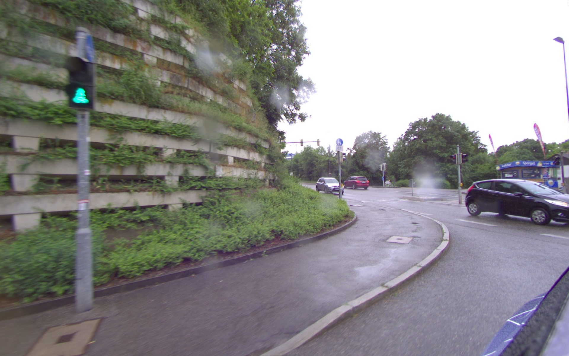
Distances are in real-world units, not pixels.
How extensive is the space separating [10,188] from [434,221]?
10129 mm

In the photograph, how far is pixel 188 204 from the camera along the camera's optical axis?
21.1ft

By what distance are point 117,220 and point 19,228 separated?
128cm

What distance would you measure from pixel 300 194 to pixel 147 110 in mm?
5677

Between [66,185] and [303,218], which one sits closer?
[66,185]

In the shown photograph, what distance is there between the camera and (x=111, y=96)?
224 inches

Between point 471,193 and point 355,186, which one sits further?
point 355,186

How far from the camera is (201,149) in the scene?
694cm

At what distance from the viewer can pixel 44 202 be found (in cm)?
458

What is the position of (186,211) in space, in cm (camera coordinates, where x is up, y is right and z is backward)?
(-75, -200, -622)

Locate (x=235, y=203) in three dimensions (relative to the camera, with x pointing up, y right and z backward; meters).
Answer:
(-0.64, -1.06, -6.86)

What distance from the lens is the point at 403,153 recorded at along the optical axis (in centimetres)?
5777

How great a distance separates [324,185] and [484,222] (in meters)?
18.4

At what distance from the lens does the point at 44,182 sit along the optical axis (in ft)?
16.3

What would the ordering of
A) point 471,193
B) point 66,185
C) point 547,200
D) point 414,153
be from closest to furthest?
point 66,185
point 547,200
point 471,193
point 414,153

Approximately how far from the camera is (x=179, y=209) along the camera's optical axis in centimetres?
624

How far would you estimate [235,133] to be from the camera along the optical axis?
8333mm

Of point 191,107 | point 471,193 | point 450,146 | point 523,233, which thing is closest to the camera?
point 191,107

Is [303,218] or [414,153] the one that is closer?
[303,218]

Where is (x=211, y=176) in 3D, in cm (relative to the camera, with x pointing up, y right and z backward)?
(-5, -167, -710)

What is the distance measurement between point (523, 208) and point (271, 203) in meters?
8.91

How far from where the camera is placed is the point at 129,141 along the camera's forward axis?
5.85 metres

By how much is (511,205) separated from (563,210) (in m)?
1.49
